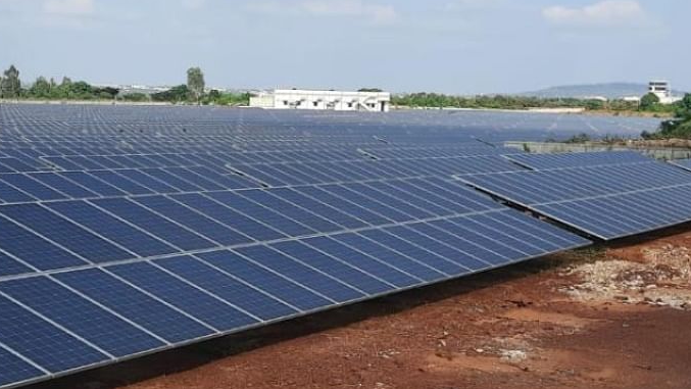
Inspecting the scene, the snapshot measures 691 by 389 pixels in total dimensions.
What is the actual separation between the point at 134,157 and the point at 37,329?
1788 centimetres

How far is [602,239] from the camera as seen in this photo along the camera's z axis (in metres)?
28.4

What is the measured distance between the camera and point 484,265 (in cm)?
2211

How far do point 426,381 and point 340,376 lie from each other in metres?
1.38

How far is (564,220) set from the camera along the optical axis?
2890cm

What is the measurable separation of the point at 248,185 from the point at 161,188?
113 inches

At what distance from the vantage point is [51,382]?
13.7 meters

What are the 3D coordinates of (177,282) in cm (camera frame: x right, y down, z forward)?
(-281, 147, 1561)

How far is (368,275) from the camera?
62.4 ft

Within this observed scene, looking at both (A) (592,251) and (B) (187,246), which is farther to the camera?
(A) (592,251)

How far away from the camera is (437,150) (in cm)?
4324

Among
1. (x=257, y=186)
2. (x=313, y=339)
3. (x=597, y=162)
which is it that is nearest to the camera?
(x=313, y=339)

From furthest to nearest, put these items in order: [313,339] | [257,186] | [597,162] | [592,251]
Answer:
[597,162] → [592,251] → [257,186] → [313,339]

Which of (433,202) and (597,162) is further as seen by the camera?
(597,162)

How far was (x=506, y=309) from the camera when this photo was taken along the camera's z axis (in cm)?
2164

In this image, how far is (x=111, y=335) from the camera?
1298cm

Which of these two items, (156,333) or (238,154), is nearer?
(156,333)

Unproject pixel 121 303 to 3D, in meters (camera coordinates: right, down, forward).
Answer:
(-3.39, 1.66, 14.12)

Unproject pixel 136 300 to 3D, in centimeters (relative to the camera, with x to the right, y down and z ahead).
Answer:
(-323, 165, 1439)

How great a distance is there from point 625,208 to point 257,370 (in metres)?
20.7

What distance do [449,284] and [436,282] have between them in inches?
141

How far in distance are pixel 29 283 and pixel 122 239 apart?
3.34 meters

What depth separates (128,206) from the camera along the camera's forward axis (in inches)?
771
